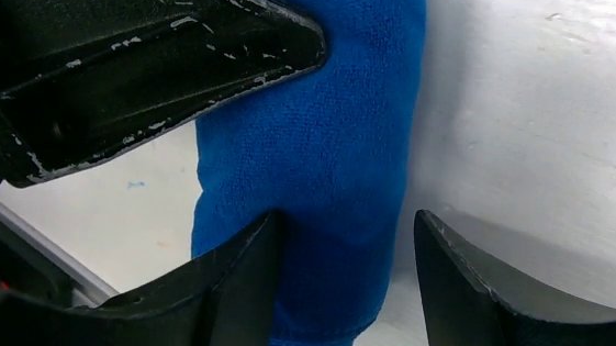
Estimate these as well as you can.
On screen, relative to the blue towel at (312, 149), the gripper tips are lower.
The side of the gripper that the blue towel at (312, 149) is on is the left.
